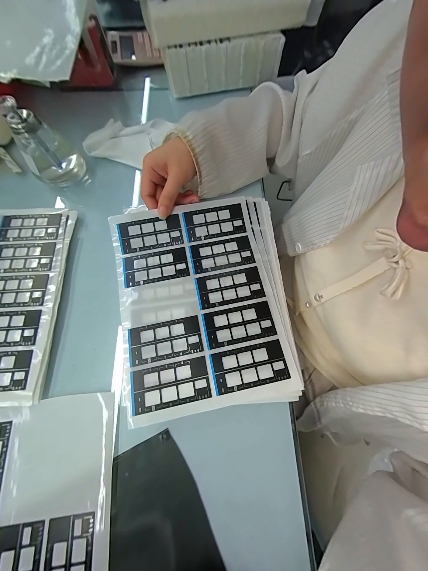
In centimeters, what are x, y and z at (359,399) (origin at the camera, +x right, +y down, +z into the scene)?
(17.1, 13.4, 21.8)

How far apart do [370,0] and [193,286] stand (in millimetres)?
2664

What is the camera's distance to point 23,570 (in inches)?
7.14

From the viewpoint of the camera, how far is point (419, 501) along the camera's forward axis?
0.612 feet

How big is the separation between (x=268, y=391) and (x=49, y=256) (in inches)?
13.90

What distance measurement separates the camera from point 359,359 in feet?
0.756

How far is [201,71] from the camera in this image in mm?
347

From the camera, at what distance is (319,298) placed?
0.264m

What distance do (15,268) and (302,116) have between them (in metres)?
0.478

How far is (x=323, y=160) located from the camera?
28.2 cm

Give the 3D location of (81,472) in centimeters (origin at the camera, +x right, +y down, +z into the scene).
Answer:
(-14.5, 20.3, 20.2)

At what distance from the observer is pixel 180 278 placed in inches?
10.13

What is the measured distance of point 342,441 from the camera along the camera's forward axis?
15.08 inches

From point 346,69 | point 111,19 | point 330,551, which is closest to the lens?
point 330,551

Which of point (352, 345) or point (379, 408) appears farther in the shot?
point (352, 345)

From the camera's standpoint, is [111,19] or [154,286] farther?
[111,19]

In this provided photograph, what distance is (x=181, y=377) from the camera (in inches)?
8.65

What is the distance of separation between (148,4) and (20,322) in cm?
49.7

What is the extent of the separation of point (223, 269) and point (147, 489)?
35.7cm

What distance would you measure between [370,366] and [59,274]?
418mm

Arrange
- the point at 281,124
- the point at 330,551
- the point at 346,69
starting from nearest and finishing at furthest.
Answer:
the point at 330,551 → the point at 346,69 → the point at 281,124

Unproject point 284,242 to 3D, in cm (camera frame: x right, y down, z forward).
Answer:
(13.1, -8.0, 34.7)

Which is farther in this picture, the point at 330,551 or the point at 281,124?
the point at 281,124
